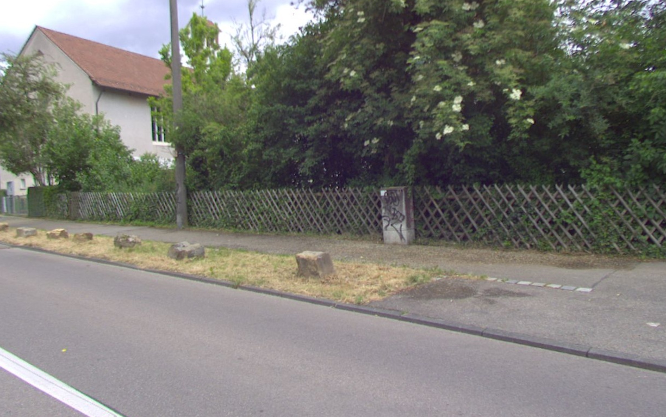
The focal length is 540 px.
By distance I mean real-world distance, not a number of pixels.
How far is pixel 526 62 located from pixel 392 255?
4.07 meters

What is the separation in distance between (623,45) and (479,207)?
3600mm

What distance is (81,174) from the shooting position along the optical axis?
948 inches

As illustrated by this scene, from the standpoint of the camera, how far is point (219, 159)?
53.0ft

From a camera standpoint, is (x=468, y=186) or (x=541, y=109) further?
(x=468, y=186)

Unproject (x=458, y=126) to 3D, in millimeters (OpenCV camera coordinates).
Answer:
(2513, -1598, 10849)

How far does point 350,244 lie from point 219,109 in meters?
6.83

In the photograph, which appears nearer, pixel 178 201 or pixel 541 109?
pixel 541 109

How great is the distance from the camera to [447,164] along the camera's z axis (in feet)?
37.4

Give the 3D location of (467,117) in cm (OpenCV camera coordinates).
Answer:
(268, -176, 1075)

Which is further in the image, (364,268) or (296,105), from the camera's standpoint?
(296,105)

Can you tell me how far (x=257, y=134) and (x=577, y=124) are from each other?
26.9 ft

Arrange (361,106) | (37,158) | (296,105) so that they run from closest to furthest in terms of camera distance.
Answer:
(361,106) < (296,105) < (37,158)

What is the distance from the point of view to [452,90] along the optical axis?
9.35 metres

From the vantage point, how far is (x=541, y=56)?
1008cm

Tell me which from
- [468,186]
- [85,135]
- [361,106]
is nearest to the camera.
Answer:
[468,186]

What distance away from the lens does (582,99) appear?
9.41 meters

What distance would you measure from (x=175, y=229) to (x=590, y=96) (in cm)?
1251

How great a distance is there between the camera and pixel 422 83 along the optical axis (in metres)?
10.8

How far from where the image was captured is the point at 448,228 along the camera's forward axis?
35.7 ft

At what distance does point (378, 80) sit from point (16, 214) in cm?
2480

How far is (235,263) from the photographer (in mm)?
9781

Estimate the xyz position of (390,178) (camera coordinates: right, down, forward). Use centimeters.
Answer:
(128, -65, 1204)
